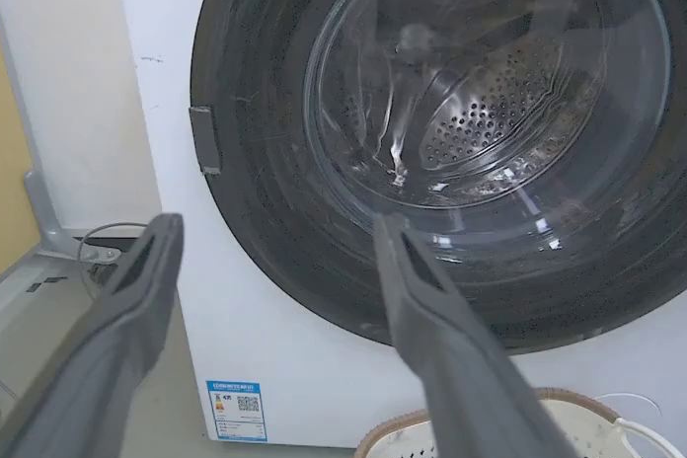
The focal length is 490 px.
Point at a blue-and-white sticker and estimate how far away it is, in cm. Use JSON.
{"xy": [233, 395], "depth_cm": 61.0}
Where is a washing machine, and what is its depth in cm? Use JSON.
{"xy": [509, 46], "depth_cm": 43.3}
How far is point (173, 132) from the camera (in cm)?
46.2
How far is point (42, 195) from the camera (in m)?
1.12
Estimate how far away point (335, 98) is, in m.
0.47
